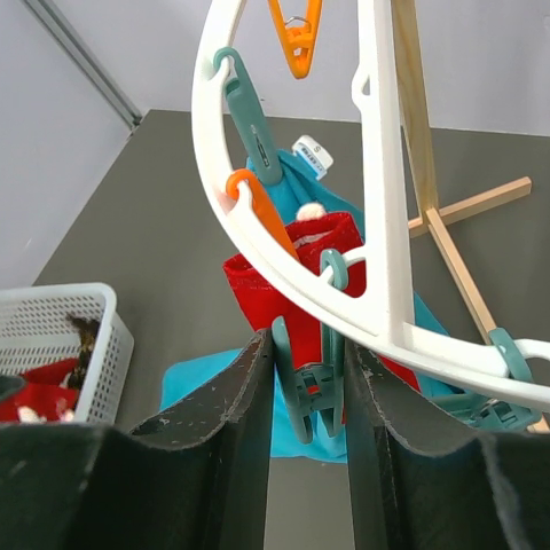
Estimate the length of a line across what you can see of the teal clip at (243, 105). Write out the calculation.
Actual span: about 7.6 cm
Endpoints: (221, 48), (275, 183)
Apparent span = sqrt((275 - 221)^2 + (183 - 48)^2) = 145 px
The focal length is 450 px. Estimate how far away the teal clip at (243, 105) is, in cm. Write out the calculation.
Depth = focal length * actual span / apparent span = 450 * 7.6 / 145 = 23.6 cm
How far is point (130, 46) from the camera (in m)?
0.773
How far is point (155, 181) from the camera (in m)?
0.803
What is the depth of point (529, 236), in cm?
56.0
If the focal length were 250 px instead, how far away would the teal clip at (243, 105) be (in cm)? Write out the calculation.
Depth = focal length * actual span / apparent span = 250 * 7.6 / 145 = 13.1 cm
